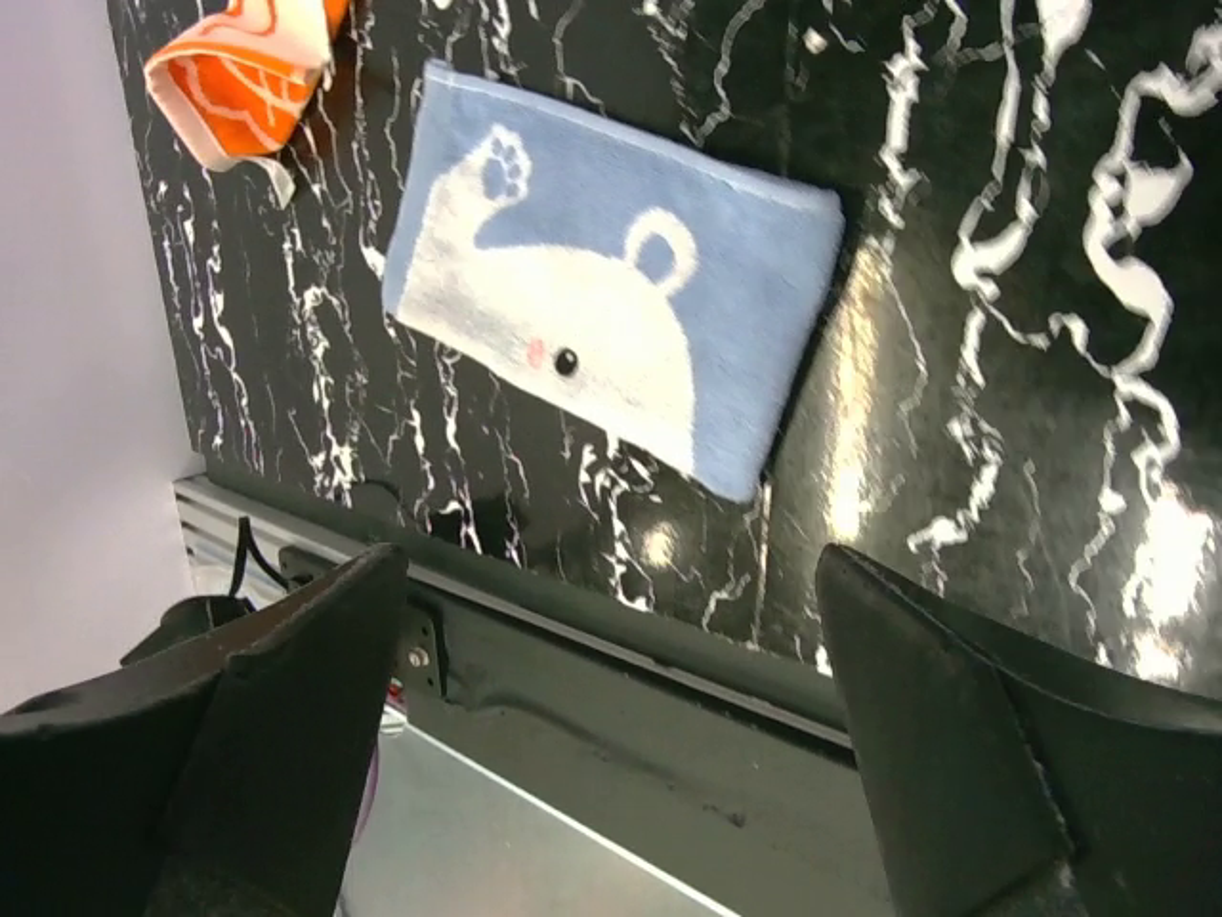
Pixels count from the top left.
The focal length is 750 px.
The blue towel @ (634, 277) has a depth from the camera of 32.4 cm.
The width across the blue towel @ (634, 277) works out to 12.6 cm.
